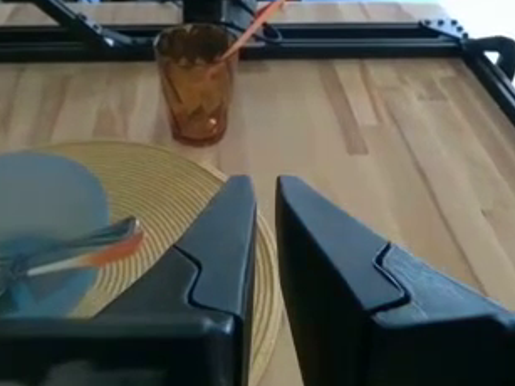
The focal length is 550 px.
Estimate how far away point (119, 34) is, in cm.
77.1
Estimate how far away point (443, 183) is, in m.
0.557
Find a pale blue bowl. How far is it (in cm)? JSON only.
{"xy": [19, 200], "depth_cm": 47.8}
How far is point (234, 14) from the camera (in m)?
0.723
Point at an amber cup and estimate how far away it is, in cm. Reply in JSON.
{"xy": [190, 46], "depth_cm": 56.9}
